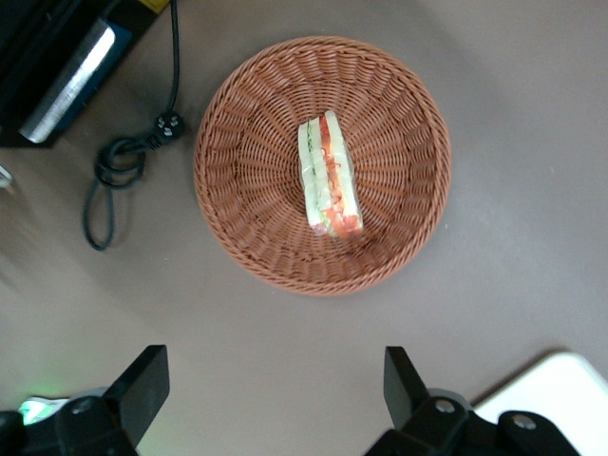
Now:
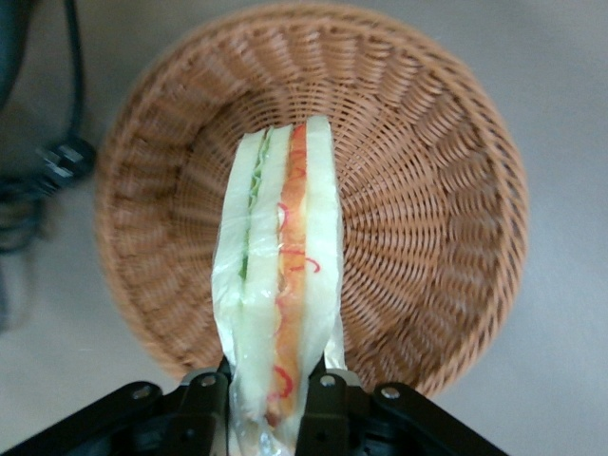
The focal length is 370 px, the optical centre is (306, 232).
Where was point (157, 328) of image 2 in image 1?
[228, 232]
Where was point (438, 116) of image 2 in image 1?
[403, 103]
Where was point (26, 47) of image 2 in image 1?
[143, 53]
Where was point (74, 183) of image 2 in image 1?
[171, 141]
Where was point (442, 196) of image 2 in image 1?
[406, 152]
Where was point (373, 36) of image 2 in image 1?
[367, 57]
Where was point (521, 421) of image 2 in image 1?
[454, 299]
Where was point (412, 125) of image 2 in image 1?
[388, 108]
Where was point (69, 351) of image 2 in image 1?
[154, 260]
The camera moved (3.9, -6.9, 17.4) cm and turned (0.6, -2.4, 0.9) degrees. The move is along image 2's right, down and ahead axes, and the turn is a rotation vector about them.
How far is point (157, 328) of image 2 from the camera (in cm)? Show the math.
Same point in image 1: (228, 232)
Lens distortion: small
With the camera's turn undone = (228, 232) rotated by (-0.6, 2.4, -0.9) degrees = (244, 237)
Shift in y = 237 - 328 = -91 px
Pixels from centre = 237 - 232 = 5 px
Depth = (focal length × move down - pixels from centre × move ahead) / shift = (370 × (-6.9) - 5 × 17.4) / (-91) = (-2553 - 87) / (-91) = -2640 / (-91) = 29.0 cm
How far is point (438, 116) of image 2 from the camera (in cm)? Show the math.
Same point in image 1: (403, 103)
Lens distortion: small
With the camera's turn undone = (403, 103) rotated by (-0.6, 2.4, -0.9) degrees = (417, 104)
Shift in x = 417 - 438 = -21 px
Pixels from centre = 417 - 306 = 111 px
Depth = (focal length × move right - pixels from centre × move ahead) / shift = (370 × 3.9 - 111 × 17.4) / (-21) = (1443 - 1931.4) / (-21) = -488.4 / (-21) = 23.3 cm
